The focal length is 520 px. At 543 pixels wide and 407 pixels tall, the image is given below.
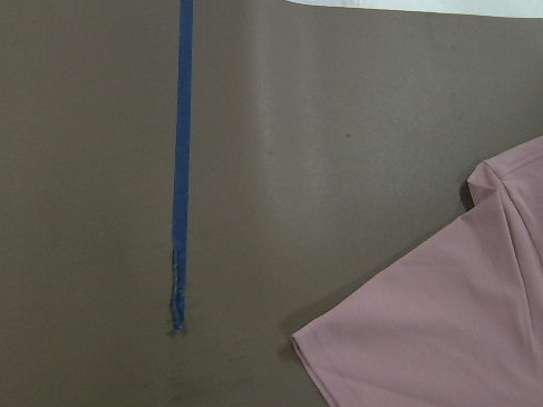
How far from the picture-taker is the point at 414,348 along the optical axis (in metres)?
0.337

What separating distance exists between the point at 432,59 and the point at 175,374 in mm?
306

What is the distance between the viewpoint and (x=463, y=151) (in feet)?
1.296

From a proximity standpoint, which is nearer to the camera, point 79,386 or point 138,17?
point 79,386

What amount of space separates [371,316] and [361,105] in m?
0.157

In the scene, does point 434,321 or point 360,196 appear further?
point 360,196

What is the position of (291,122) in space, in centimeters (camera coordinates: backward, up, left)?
(-38.1, 6.0, -1.5)

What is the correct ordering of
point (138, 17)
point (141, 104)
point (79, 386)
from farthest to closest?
1. point (138, 17)
2. point (141, 104)
3. point (79, 386)

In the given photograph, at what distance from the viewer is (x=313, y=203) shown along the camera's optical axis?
14.23 inches

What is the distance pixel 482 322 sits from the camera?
351 mm

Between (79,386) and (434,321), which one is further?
(434,321)

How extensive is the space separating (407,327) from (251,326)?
0.101 meters

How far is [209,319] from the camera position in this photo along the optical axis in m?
0.323

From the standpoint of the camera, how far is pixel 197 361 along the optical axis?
0.314 metres

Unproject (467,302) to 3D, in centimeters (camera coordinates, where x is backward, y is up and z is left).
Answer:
(-35.4, -6.6, -13.0)

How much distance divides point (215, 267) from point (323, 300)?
73mm

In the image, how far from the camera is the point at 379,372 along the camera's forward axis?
12.93 inches

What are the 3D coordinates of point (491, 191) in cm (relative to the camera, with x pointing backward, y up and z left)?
(-38.5, 0.9, -15.8)

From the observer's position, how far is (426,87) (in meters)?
0.410

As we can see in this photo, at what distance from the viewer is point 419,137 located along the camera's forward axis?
393 mm

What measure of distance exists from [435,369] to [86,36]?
0.336 meters

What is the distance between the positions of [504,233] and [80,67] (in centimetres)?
32.5

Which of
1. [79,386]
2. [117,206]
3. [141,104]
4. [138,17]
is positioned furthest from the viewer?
[138,17]
